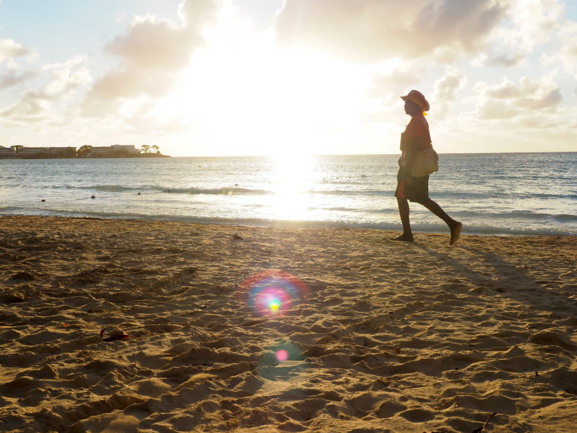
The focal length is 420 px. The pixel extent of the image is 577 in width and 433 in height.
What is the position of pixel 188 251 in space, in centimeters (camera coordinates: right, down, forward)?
(-165, 57, 695)

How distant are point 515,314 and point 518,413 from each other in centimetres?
186

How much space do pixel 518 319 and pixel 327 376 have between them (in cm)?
213

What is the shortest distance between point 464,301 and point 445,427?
248 centimetres

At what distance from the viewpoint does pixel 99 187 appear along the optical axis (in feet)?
91.6

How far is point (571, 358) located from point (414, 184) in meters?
4.59

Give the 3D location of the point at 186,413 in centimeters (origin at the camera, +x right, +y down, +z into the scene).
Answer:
(-57, 111, 239)

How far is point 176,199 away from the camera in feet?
68.9

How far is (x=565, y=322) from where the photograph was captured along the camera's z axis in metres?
3.82

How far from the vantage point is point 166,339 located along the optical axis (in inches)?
135

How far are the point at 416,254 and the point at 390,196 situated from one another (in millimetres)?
16205

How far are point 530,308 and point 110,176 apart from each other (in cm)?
4595

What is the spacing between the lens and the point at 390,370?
2.97 metres

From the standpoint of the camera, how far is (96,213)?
15.3 meters

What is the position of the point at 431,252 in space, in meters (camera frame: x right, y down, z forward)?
(2.45, 0.62, 7.30)

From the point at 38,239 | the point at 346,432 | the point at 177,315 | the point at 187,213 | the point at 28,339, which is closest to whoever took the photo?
the point at 346,432

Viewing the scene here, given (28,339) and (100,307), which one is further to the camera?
(100,307)

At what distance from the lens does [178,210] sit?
16.0 metres

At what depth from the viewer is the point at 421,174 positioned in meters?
7.24

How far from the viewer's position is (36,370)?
282 cm

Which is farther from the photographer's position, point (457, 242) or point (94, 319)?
point (457, 242)

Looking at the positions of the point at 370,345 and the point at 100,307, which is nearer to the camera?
the point at 370,345

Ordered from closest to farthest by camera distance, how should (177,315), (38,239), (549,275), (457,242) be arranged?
(177,315), (549,275), (38,239), (457,242)
